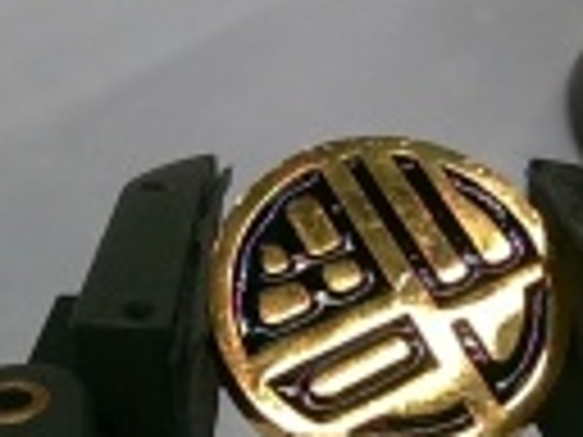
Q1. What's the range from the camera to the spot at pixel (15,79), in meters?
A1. approx. 0.277 m

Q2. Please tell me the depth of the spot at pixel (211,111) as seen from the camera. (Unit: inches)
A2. approx. 10.9 in

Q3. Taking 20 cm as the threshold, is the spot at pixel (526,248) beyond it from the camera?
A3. no

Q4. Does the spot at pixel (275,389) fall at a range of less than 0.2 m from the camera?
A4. yes

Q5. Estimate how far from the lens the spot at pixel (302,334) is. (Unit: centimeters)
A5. approx. 8.7 cm

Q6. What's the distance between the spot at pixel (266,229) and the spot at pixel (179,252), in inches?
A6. approx. 0.4 in

